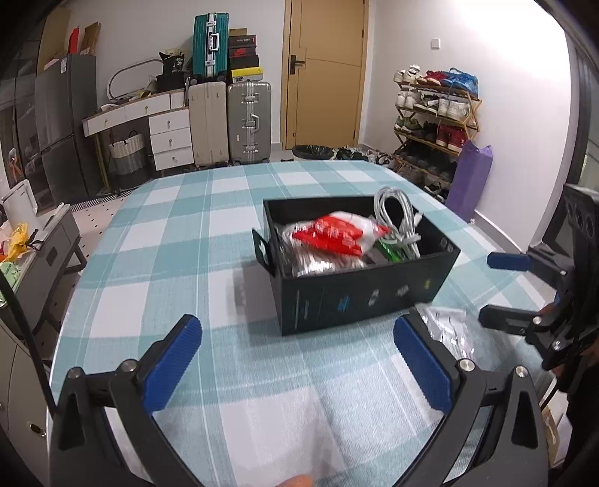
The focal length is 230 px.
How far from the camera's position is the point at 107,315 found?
182 millimetres

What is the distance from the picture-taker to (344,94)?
2.096 metres

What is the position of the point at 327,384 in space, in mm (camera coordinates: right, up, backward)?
(23, -107, -159)

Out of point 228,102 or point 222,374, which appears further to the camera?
point 228,102

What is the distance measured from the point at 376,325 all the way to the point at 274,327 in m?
0.098

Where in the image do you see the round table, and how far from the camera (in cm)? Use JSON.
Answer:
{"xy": [169, 244], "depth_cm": 28.8}

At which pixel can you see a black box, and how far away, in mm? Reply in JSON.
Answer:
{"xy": [359, 296], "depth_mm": 180}

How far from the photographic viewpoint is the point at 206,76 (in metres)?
1.295

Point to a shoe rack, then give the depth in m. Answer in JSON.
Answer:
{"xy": [434, 123], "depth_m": 1.303}

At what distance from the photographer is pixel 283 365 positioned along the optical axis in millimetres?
171

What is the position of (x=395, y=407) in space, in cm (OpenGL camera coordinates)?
(7.7, -12.6, -13.9)

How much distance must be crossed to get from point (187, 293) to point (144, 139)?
2.022m

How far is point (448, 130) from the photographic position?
1125 millimetres

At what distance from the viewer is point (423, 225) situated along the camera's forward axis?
0.235m

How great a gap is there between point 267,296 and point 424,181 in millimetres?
1818

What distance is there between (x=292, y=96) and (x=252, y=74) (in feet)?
2.113

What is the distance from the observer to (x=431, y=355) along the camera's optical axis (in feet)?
0.232

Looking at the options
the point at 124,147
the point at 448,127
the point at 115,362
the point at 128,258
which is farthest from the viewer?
the point at 124,147

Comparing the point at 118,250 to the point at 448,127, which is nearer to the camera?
the point at 118,250

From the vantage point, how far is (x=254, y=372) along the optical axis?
0.164 meters
